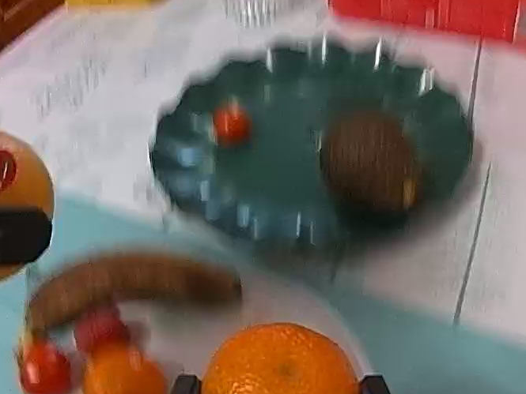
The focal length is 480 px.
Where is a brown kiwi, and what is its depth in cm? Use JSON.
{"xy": [369, 162], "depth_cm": 27.8}
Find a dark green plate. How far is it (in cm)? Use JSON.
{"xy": [199, 162], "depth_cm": 35.9}
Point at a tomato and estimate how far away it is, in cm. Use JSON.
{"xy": [232, 124], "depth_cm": 35.7}
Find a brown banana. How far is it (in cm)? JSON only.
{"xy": [136, 284], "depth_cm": 27.8}
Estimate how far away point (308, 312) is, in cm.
28.5
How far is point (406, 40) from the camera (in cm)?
45.1
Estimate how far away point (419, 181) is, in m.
0.280
